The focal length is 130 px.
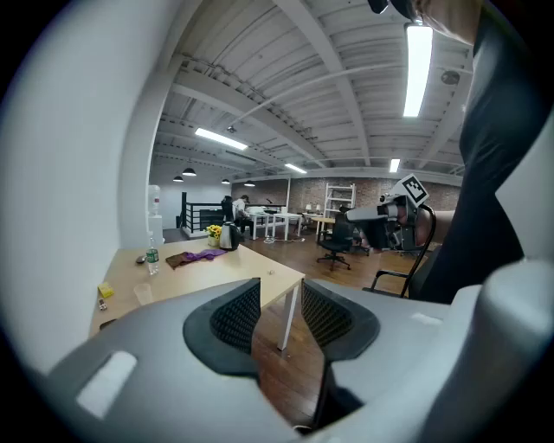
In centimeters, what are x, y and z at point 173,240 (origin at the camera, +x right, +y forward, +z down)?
(-279.8, 293.4, 59.5)

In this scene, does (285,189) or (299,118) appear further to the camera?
(285,189)

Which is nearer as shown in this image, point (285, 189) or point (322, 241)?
point (322, 241)

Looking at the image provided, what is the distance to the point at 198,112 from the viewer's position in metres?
2.033

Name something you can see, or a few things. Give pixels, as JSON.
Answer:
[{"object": "cup", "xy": [143, 294]}]

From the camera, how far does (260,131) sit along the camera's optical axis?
299.1 cm

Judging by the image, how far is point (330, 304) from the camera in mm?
65

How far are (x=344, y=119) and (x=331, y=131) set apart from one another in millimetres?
561

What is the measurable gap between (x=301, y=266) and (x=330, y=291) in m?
2.459

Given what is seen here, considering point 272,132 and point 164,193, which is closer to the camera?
point 272,132

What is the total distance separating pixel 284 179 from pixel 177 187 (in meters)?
4.658

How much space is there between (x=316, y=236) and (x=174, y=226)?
5680mm

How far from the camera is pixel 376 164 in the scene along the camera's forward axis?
372.6 centimetres

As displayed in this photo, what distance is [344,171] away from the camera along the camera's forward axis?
441.9 centimetres

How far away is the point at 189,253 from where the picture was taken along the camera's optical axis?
2.540 feet

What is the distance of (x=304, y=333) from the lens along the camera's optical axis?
3.096 ft

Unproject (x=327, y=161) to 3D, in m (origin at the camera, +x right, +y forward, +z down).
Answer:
(1.848, 4.495, -2.121)

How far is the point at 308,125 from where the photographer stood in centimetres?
257.0
